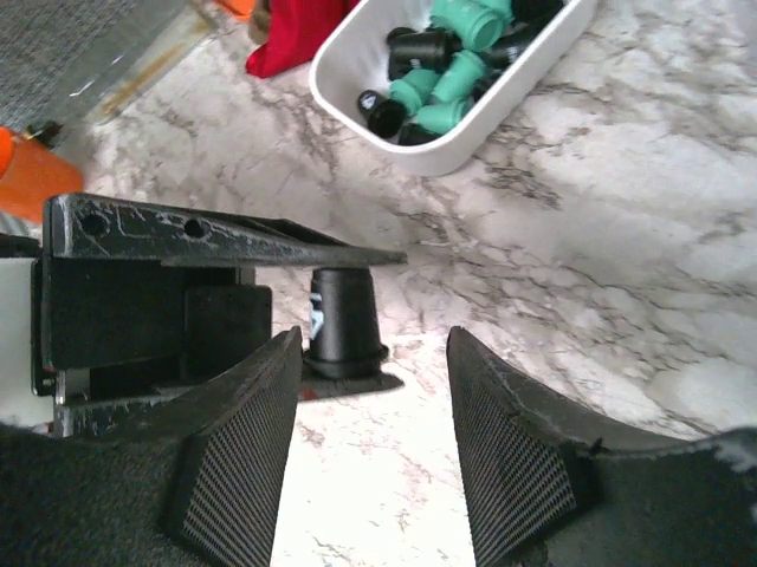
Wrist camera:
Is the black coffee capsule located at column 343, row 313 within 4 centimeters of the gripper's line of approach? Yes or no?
yes
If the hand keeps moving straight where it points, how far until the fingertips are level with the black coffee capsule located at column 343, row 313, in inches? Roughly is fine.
1 inch
